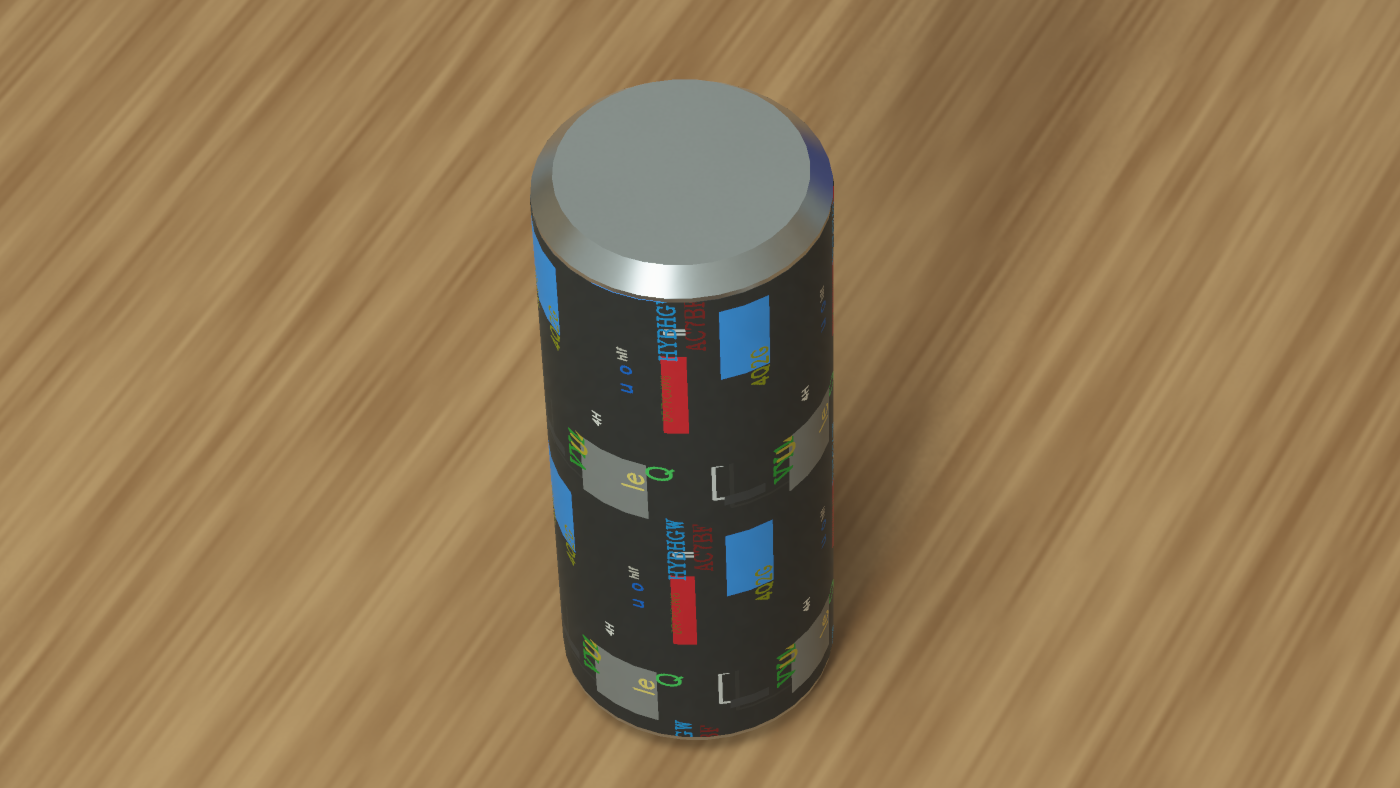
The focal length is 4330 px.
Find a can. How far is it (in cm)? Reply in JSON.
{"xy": [689, 402], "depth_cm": 75.8}
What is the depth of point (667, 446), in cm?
76.7
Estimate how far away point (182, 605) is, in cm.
86.2
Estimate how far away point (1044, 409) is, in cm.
89.1
